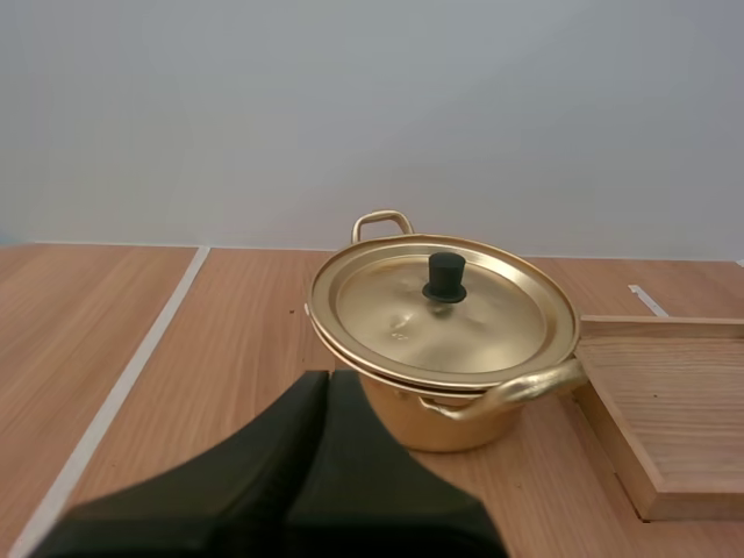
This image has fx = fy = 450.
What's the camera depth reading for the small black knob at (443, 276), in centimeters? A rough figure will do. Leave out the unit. 27
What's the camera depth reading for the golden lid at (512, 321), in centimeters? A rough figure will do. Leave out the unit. 27
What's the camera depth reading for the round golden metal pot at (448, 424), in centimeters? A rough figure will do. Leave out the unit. 25
